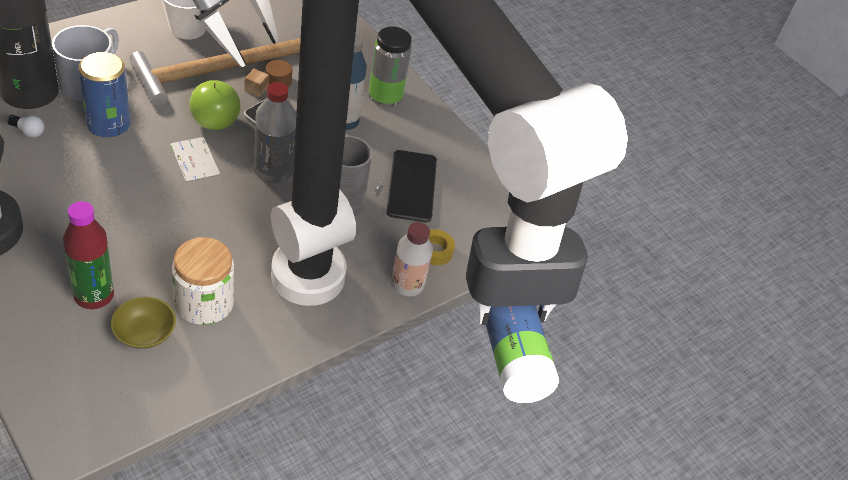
What's the biggest dimension of the jar seen at 203,280 (m)?
0.12
Please work out how wide the jar seen at 203,280 is. [m]
0.08
Depth reading at the jar seen at 203,280 (m)?
1.29
